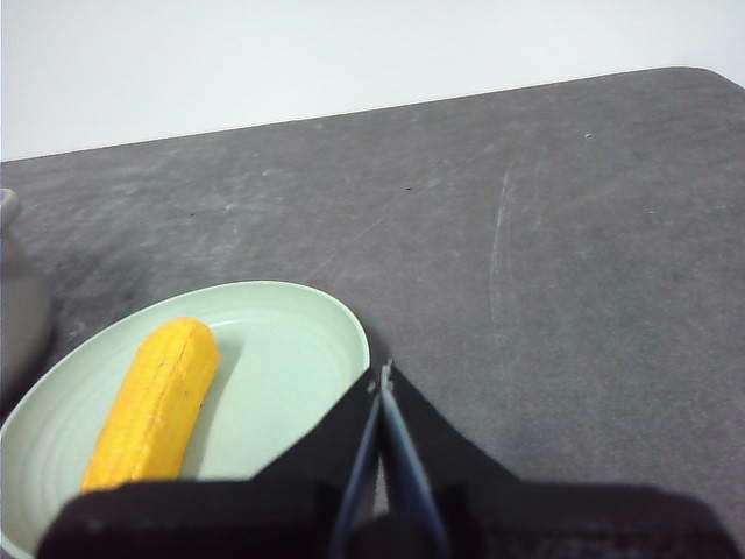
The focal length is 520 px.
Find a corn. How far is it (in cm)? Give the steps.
Position in the image: (143, 439)
Opposite edges: (117, 397), (193, 426)
Apparent span = √((193 − 117)² + (426 − 397)²) = 81 px
Physical span ≈ 4.0 cm
Distance = focal length × physical span ÷ apparent span = 520 × 4.0 ÷ 81 = 25.7 cm
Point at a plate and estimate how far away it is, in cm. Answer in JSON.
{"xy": [293, 346], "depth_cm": 33.0}
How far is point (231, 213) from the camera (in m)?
0.531
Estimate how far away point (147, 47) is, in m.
0.728
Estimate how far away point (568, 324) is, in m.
0.314
